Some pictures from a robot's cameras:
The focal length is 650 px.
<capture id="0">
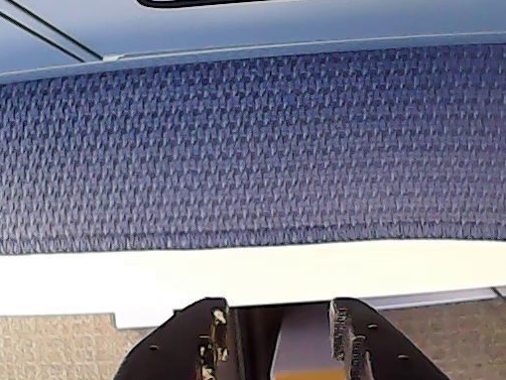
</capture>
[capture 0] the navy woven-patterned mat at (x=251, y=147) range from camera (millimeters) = 276
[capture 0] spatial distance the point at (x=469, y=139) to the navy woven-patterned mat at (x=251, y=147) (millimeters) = 92
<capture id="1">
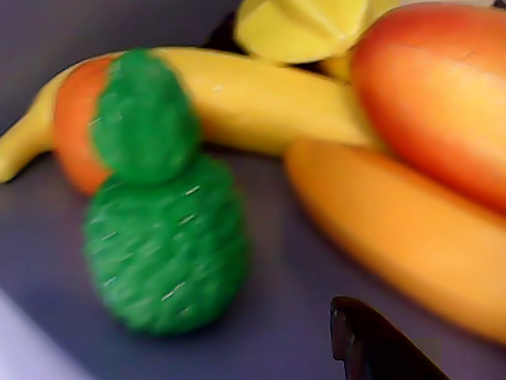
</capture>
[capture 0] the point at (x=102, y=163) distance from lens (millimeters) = 283
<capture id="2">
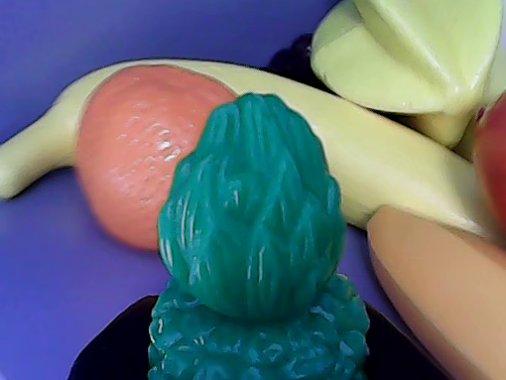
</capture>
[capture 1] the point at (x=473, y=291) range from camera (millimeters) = 155
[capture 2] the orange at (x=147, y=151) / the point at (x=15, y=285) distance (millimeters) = 49
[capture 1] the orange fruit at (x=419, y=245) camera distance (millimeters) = 165
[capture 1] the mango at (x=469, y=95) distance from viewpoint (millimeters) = 161
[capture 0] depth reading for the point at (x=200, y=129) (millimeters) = 278
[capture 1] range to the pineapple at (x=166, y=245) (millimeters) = 145
